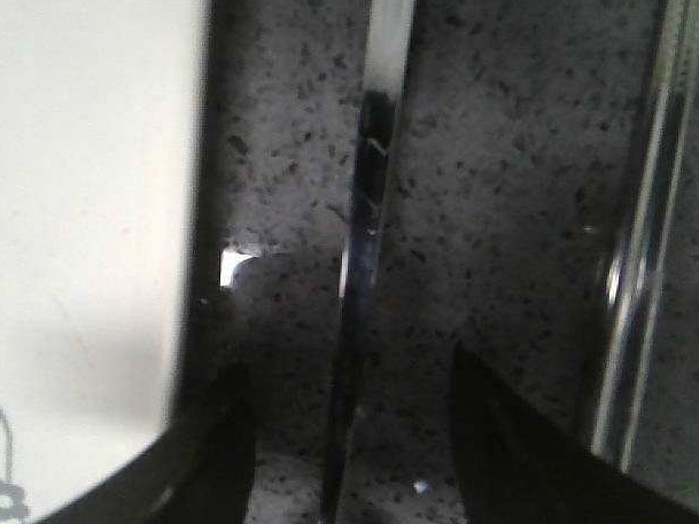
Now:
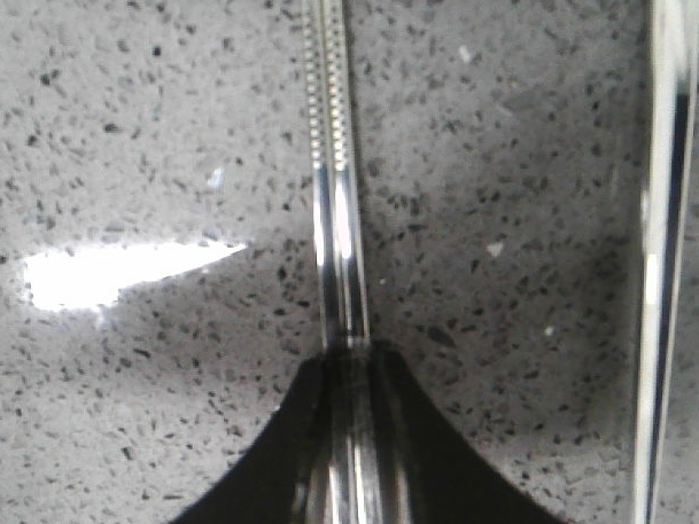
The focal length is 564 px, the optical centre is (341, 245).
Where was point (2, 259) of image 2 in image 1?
[311, 135]
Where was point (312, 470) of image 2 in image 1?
on the gripper
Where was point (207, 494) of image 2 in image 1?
on the gripper
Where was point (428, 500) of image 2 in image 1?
on the gripper
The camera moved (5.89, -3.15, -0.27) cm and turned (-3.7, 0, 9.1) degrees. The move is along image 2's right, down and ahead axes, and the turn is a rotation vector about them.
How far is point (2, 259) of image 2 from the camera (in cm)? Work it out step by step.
Match in image 1: (311, 135)
Lens distortion: small
With the camera's turn undone = (311, 135) rotated by (3.7, 0, -9.1) degrees = (290, 103)
Parallax in x = 290 − 2 = 288 px
Pixels from centre = 290 − 341 = -51 px
Depth = (focal length × move right − pixels from centre × move ahead) ÷ parallax = (564 × 5.89 − (-51) × (-0.27)) ÷ 288 = (3321.96 − 13.77) ÷ 288 = 3308.19 ÷ 288 = 11.5 cm
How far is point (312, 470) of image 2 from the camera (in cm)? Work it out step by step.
Match in image 1: it moves with the camera, so can't triangulate
Estimated depth ≈ 7.5 cm
